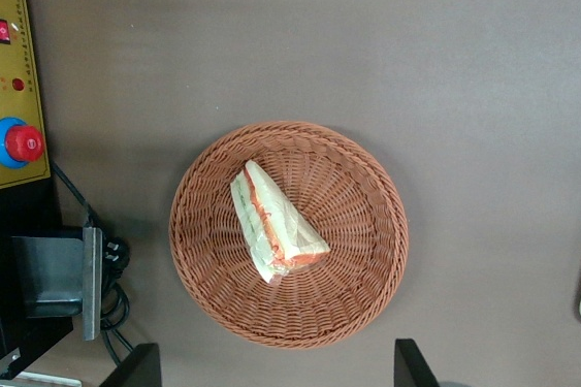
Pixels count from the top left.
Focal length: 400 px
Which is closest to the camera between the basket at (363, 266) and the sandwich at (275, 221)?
The sandwich
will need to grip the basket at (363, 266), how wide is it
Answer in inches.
11.4in
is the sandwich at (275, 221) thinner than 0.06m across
Nope
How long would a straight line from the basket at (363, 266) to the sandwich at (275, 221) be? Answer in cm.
15.9cm
